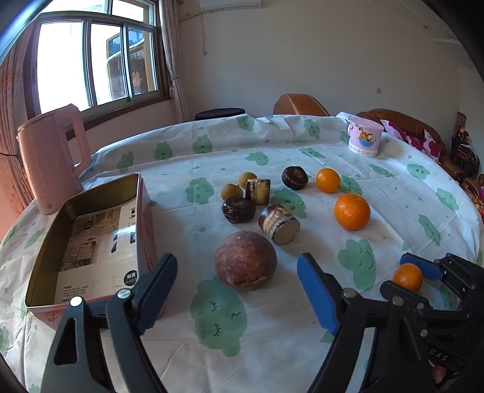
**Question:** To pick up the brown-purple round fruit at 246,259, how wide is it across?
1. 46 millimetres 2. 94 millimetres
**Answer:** 1

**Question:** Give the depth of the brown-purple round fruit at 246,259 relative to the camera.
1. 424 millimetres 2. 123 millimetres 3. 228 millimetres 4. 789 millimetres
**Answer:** 2

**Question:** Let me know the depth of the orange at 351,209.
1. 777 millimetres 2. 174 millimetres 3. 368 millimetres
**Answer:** 2

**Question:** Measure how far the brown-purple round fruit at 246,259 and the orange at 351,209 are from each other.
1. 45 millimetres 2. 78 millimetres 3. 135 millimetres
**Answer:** 3

